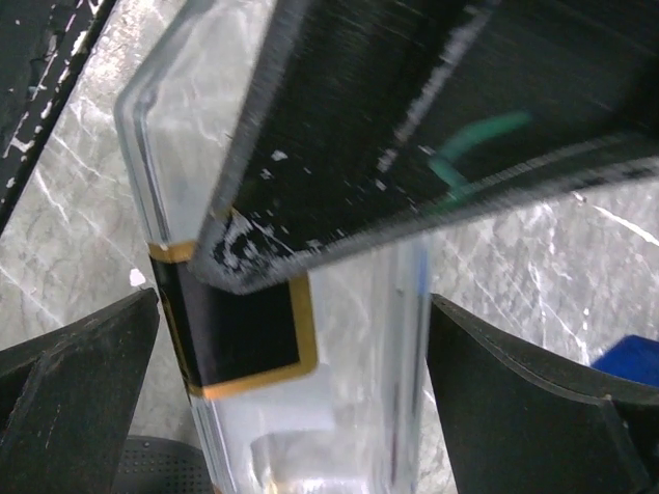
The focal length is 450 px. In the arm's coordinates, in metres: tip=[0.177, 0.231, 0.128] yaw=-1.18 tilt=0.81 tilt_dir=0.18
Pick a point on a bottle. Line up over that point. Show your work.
Bottle: at (302, 352)
Where the gripper would land: (285, 303)
Offset right in the picture ≈ -0.004 m
Offset up in the picture ≈ -0.002 m
Picture right, in the arm's axes = (cos(yaw), sin(yaw)) = (cos(-1.18), sin(-1.18)) = (0.381, -0.925)
Picture up, in the arm's axes = (-sin(yaw), cos(yaw)) = (0.925, 0.381)
Move = offset right × picture right + offset up × picture up = -0.004 × (0.381, -0.925) + (-0.002) × (0.925, 0.381) = (-0.003, 0.003) m
Goal = tip + move = (0.177, 0.231) + (-0.003, 0.003) = (0.174, 0.234) m
Distance to move = √((-0.003)² + 0.003²) = 0.004 m
Lined up to begin with (within 0.02 m)? 0.004 < 0.02, so yes
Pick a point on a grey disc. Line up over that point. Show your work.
Grey disc: at (161, 469)
Where the gripper would land: (285, 303)
Offset right in the picture ≈ -0.055 m
Offset up in the picture ≈ -0.118 m
Picture right, in the arm's axes = (cos(yaw), sin(yaw)) = (cos(-1.18), sin(-1.18)) = (0.381, -0.925)
Picture up, in the arm's axes = (-sin(yaw), cos(yaw)) = (0.925, 0.381)
Move = offset right × picture right + offset up × picture up = -0.055 × (0.381, -0.925) + (-0.118) × (0.925, 0.381) = (-0.130, 0.006) m
Goal = tip + move = (0.177, 0.231) + (-0.130, 0.006) = (0.047, 0.237) m
Distance to move = √((-0.130)² + 0.006²) = 0.130 m
Lined up to begin with (within 0.02 m)? 0.130 ≥ 0.02, so no
